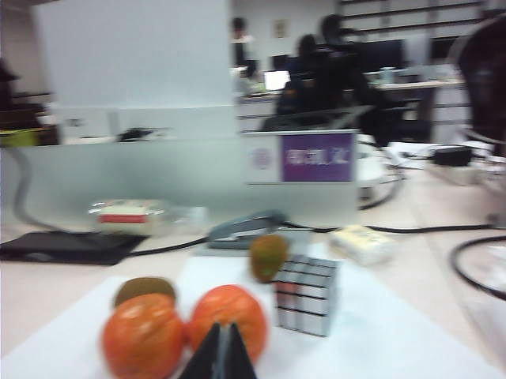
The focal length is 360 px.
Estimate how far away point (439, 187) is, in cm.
76.3
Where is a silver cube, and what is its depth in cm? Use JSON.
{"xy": [308, 294], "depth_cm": 36.4}
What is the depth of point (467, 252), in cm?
50.8
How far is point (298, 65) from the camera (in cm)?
326.6
